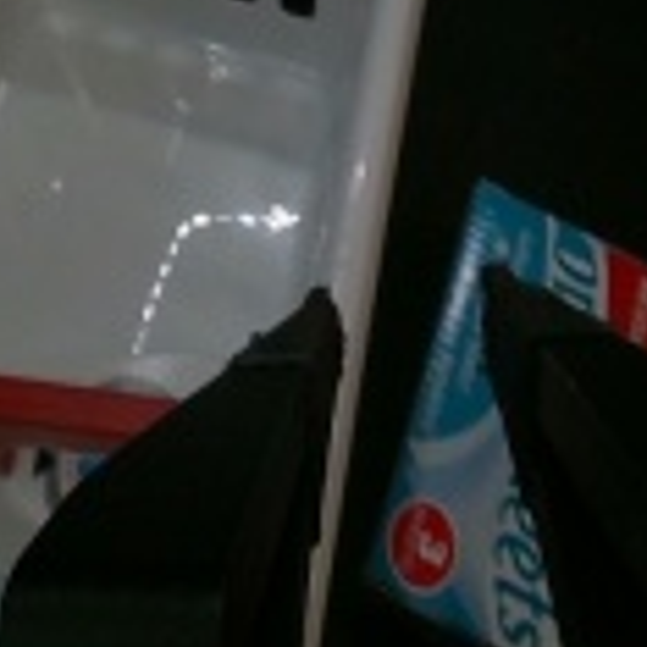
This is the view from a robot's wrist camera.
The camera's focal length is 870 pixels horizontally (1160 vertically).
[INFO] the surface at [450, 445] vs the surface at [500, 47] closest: the surface at [450, 445]
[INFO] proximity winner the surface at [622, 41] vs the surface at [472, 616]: the surface at [472, 616]
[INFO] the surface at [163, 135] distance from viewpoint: 36.6cm
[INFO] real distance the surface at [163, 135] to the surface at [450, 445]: 16.0cm
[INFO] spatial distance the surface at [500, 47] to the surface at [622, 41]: 5.8cm
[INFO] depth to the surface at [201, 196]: 35.8cm
